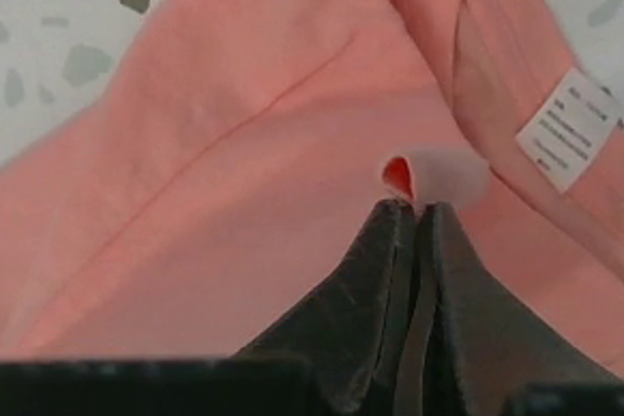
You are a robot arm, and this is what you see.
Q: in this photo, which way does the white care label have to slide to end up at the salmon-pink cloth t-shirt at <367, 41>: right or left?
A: left
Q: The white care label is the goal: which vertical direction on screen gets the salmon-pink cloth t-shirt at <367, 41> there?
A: down
